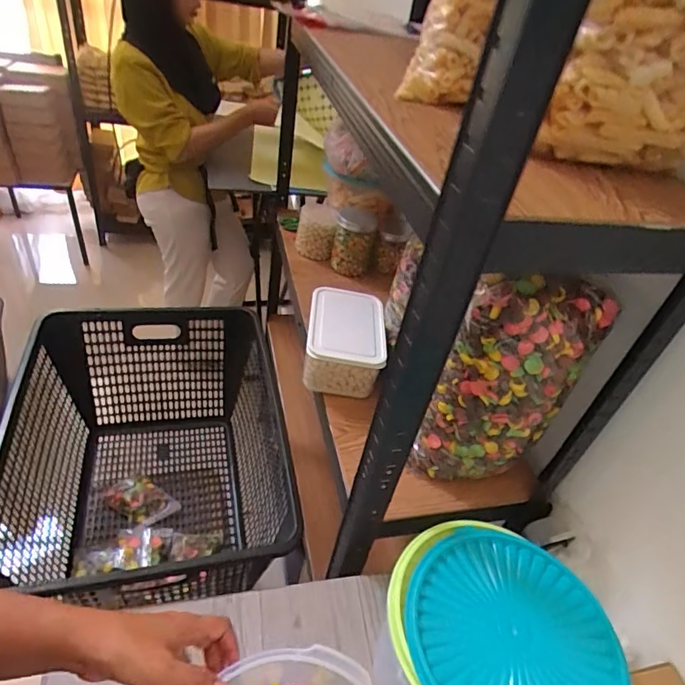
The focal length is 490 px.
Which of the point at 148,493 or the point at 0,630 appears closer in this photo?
the point at 0,630

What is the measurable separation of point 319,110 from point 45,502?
124.8cm

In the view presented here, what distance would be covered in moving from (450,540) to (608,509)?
0.246 metres

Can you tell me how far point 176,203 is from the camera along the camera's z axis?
1.381m

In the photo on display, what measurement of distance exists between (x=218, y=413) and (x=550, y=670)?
0.893m

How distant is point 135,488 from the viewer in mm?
997

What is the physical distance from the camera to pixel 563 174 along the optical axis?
1.516 feet

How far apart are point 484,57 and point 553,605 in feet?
1.691

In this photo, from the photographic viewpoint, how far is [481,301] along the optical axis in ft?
1.795

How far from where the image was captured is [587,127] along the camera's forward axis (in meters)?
0.439

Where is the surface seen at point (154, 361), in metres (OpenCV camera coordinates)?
(-0.414, 0.041, 1.073)

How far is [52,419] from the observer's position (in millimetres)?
916

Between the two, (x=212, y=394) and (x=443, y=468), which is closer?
(x=443, y=468)

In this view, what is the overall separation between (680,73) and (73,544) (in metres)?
1.122

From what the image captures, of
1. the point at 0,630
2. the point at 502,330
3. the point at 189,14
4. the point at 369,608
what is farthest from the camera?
the point at 189,14

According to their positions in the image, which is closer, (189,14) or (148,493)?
(148,493)

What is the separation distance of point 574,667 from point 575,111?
51.6 cm

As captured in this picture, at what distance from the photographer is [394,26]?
98.9 centimetres

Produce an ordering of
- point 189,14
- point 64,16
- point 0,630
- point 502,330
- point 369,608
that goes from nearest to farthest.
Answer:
point 0,630 → point 502,330 → point 369,608 → point 189,14 → point 64,16

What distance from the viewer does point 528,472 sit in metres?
0.720

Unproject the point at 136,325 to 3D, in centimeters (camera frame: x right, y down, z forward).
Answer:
(-42.4, -3.5, 100.4)

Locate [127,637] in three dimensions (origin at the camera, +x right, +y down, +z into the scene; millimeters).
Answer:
(-171, 234, 387)

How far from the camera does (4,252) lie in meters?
2.406
